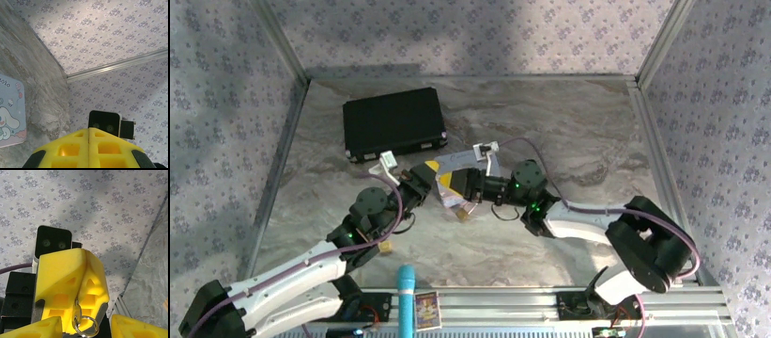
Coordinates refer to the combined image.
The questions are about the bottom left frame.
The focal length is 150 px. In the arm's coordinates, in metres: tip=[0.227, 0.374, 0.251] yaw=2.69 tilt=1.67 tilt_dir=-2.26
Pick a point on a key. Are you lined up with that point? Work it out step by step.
Key: pixel (78, 308)
Going straight down, the gripper lands at: (86, 322)
Gap right in the image ≈ 0.004 m
Gap up in the image ≈ 0.006 m
Image right, in the arm's axes = (cos(yaw), sin(yaw)) = (cos(2.69), sin(2.69)) = (-0.900, 0.436)
Image up, in the arm's axes = (-sin(yaw), cos(yaw)) = (-0.436, -0.900)
Move = gap right · image right + gap up · image up = 0.004 · (-0.900, 0.436) + 0.006 · (-0.436, -0.900) = (-0.006, -0.004) m
Goal = tip + move = (0.227, 0.374) + (-0.006, -0.004) = (0.221, 0.370) m
Distance to move = √((-0.006)² + (-0.004)²) = 0.007 m
Lined up (within 0.02 m)? 0.007 < 0.02, so yes
